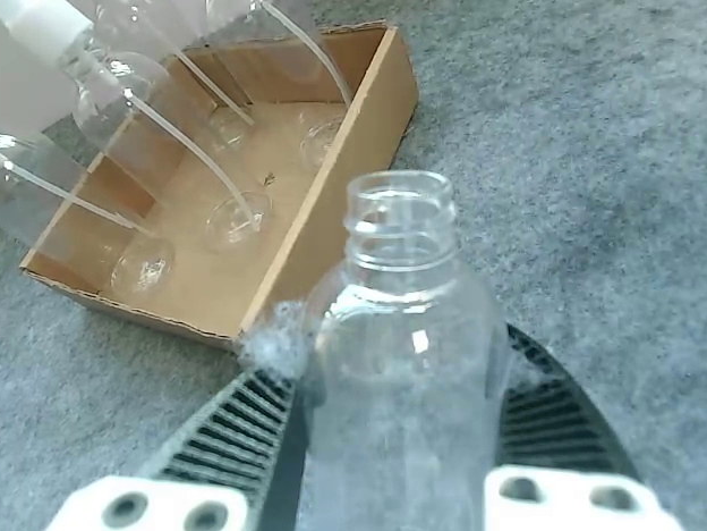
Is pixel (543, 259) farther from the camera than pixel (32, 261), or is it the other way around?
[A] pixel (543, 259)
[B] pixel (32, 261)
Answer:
B
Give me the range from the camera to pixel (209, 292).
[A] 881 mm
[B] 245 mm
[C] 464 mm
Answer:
B
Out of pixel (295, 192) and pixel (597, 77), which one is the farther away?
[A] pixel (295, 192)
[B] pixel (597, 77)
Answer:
A
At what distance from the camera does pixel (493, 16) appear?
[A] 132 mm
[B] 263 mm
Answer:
B
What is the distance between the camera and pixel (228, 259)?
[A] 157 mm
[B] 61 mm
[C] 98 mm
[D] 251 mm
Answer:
D
